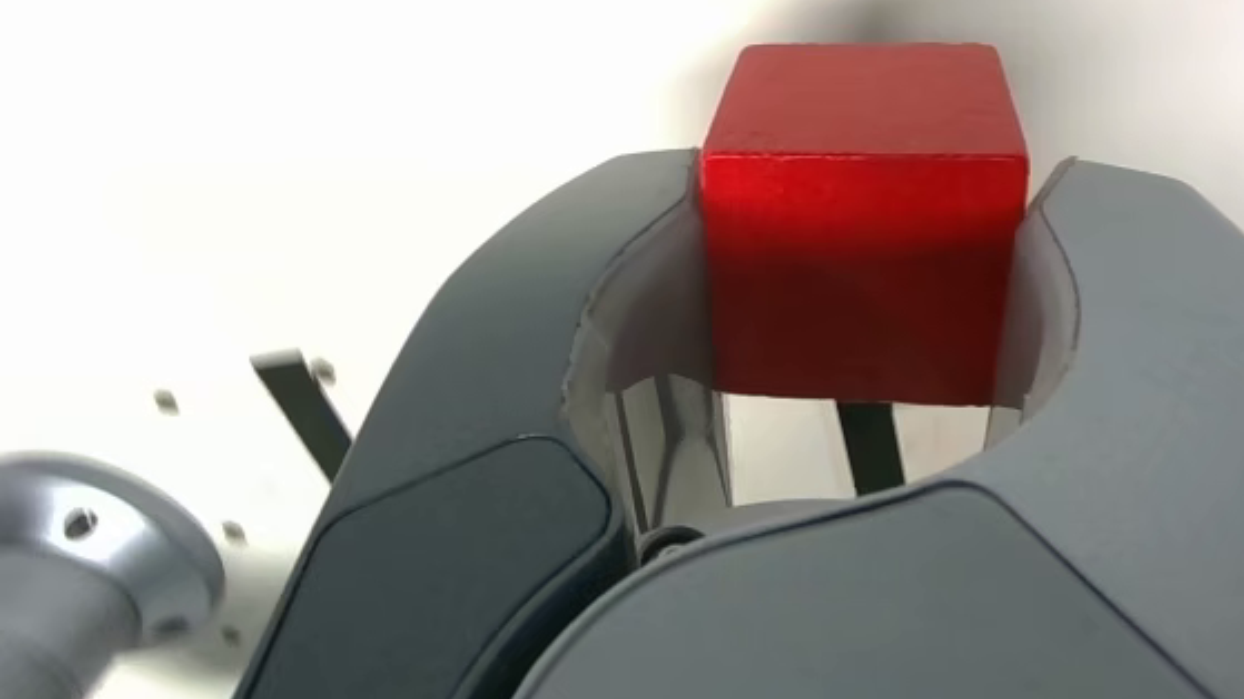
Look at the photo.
Let's figure out how wide the red cube is. Answer in millimeters. Reply in plain English.

Best guess: 38 millimetres.

From where this photo was taken, how far away is the red cube? Answer in millimeters. Reply in plain English.

That's 103 millimetres.

What would a ruler say the red cube is, lengthwise? Answer in millimeters. Reply in plain English.

Roughly 53 millimetres at its longest.

